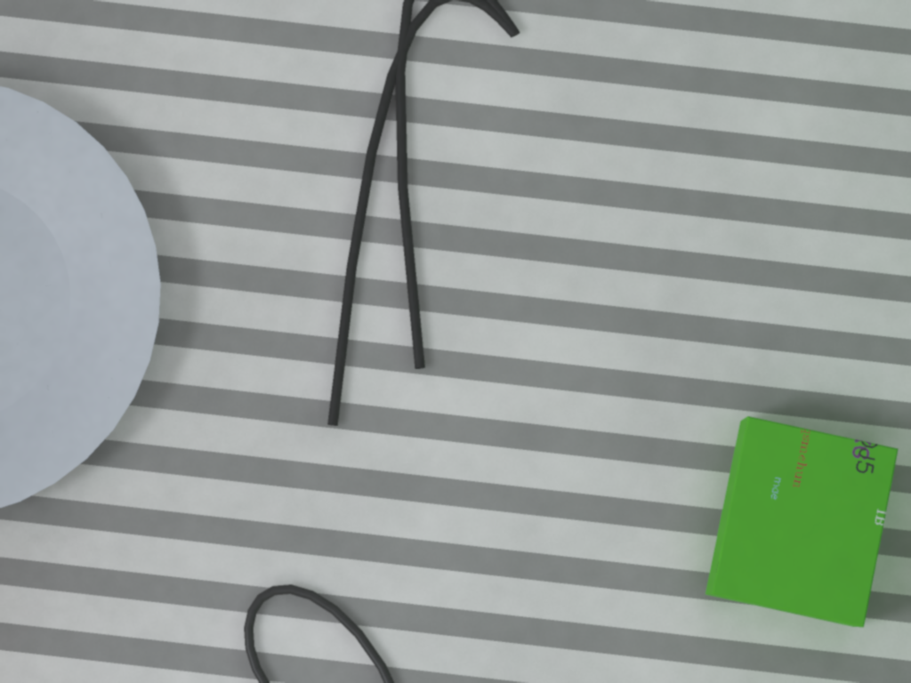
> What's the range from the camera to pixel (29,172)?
1041mm.
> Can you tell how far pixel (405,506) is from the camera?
Depth: 1029mm.
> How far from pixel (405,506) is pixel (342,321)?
The distance is about 94mm.
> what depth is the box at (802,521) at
1000mm from the camera.
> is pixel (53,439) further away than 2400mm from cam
No.
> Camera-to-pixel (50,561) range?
Somewhere near 1026mm.
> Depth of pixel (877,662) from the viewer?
It's about 1020mm away.
